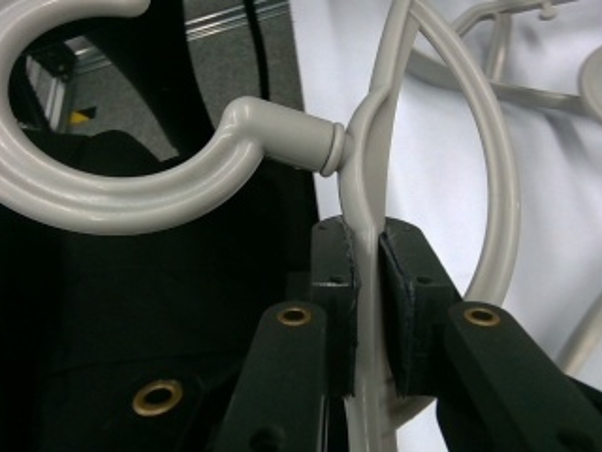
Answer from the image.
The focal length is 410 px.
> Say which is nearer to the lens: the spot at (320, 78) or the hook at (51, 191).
Looks like the hook at (51, 191).
